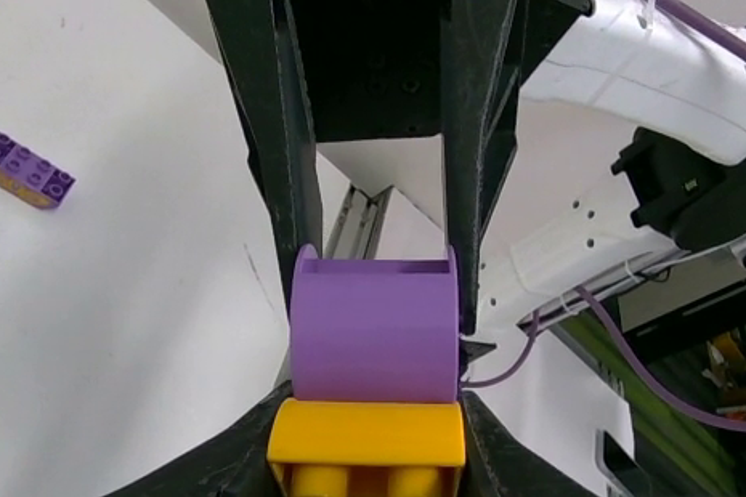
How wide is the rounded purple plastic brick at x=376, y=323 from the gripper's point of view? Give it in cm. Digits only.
3.1

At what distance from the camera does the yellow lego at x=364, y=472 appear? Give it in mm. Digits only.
108

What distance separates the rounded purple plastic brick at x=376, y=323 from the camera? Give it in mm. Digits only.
116

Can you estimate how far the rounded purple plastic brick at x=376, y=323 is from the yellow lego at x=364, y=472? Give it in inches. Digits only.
1.1

